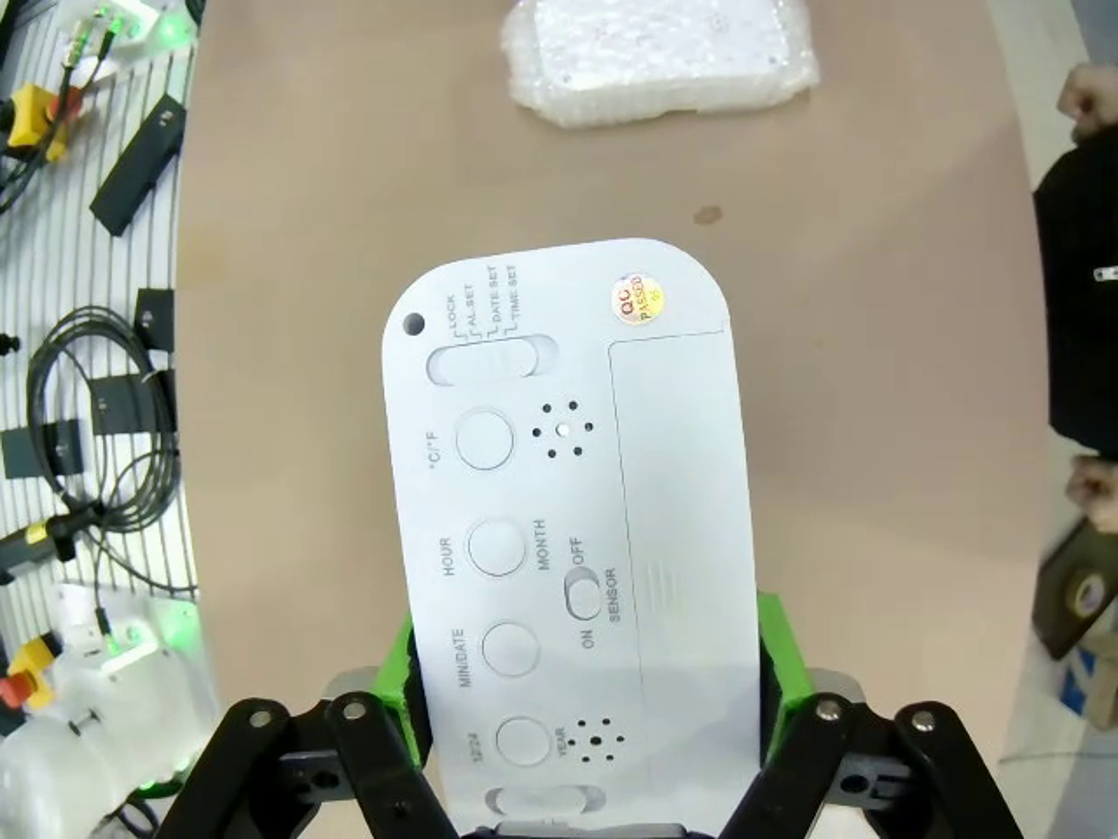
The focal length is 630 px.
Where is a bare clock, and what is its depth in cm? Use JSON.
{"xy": [566, 523], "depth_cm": 11.1}
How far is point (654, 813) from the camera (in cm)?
11.3
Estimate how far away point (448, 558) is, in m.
0.112
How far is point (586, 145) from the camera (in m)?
0.348
